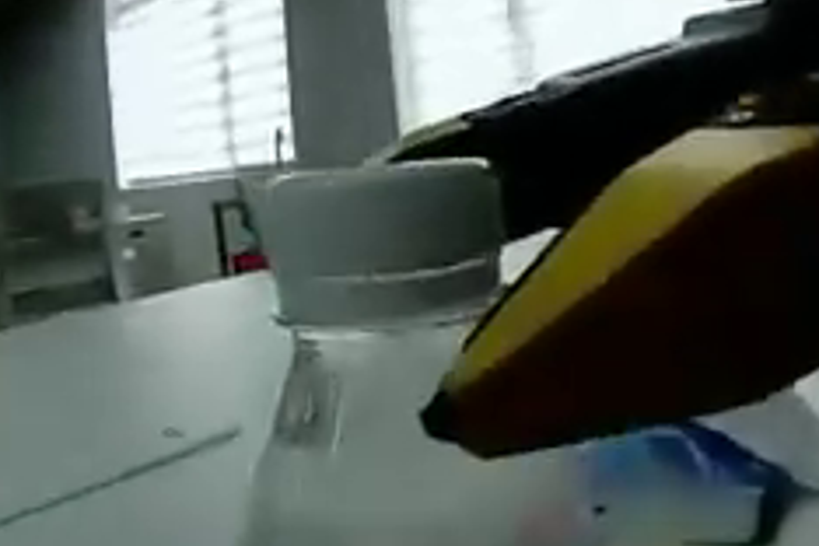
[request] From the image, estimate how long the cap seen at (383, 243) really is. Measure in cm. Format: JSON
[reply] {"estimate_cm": 2.9}
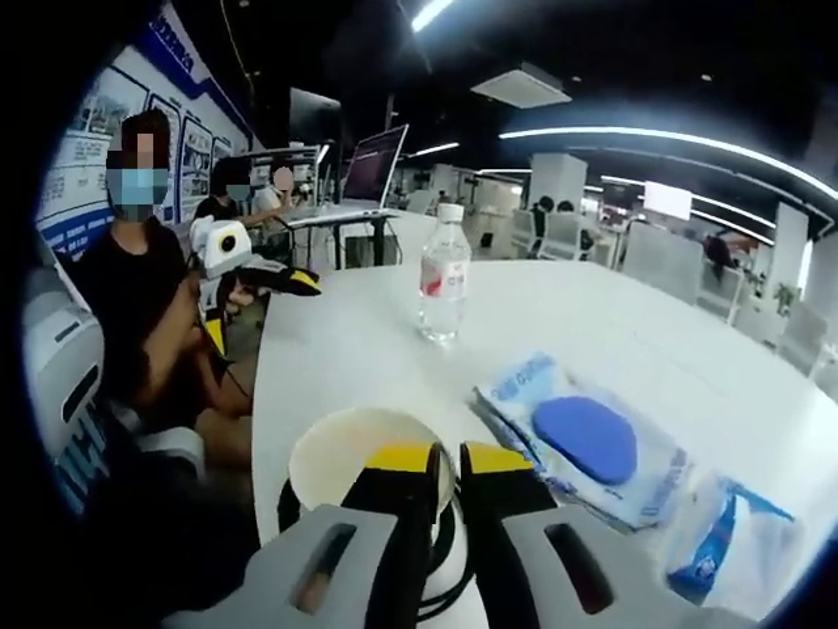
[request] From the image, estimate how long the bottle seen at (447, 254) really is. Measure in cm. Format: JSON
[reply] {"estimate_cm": 17.7}
